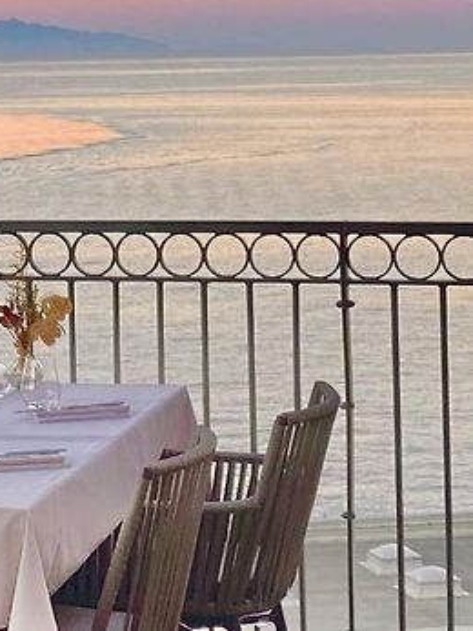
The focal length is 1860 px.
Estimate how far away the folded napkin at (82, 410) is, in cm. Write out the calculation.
Edges: (34, 414), (130, 409)
Real size ≈ 23.6 cm
Size in pixels = √((130 - 34)² + (414 - 409)²) = 96 px
Depth = focal length · real size / size in pixels = 1860 · 23.6 / 96 = 457.2 cm
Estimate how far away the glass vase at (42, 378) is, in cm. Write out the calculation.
Edges: (39, 353), (39, 408)
Real size ≈ 14.0 cm
Size in pixels = 408 - 353 = 55 px
Depth = focal length · real size / size in pixels = 1860 · 14.0 / 55 = 473.5 cm
